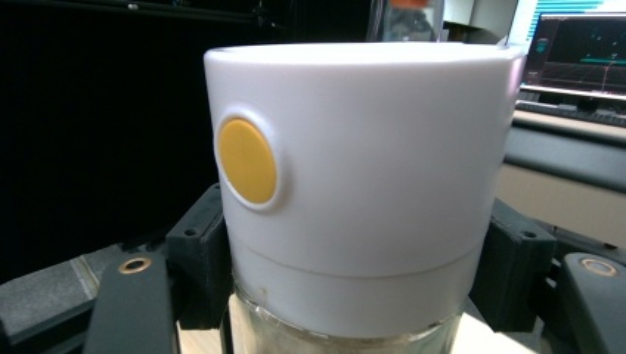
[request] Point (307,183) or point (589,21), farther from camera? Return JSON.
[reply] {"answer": "point (589,21)"}
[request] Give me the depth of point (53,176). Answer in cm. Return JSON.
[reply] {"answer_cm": 106}
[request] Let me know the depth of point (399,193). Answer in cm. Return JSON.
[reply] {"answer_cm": 5}
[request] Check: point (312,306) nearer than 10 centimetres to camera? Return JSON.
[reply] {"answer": true}
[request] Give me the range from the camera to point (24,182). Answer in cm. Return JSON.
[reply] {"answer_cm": 101}
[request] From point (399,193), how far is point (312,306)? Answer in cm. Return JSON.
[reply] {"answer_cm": 3}
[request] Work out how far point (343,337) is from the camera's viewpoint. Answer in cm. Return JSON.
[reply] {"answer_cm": 6}
